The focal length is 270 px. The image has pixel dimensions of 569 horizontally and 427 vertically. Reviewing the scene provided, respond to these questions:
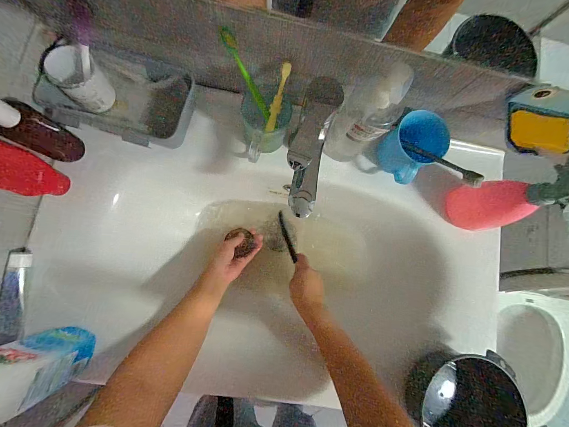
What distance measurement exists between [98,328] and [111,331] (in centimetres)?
2.2

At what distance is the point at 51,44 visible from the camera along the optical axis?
1.284 feet

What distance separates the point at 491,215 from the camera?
0.447 m

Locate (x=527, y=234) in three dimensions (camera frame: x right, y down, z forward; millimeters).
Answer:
(736, 62, 805)

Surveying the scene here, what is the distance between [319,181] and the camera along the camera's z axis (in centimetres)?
58.4

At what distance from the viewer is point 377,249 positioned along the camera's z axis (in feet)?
1.890

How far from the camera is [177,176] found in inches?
21.26

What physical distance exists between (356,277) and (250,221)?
273 mm

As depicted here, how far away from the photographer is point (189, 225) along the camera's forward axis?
566mm

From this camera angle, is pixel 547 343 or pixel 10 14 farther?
pixel 547 343

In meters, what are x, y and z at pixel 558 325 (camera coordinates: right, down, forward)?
(0.990, 0.406, 0.960)

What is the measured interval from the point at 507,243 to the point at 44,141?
1.214m

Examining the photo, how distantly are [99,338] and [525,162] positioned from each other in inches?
33.33

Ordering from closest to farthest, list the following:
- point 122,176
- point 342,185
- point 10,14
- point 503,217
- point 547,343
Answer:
point 10,14, point 503,217, point 122,176, point 342,185, point 547,343

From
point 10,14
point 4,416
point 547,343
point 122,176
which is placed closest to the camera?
point 4,416

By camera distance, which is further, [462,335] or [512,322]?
[512,322]

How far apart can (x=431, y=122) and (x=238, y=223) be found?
413mm

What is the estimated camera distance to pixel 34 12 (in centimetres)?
36.5

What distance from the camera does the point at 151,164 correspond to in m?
0.510

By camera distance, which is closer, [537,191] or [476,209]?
[537,191]

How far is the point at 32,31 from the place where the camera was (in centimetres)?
36.9

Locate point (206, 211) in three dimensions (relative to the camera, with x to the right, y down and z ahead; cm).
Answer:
(-16.9, -0.5, 58.0)

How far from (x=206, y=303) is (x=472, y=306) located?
499 millimetres
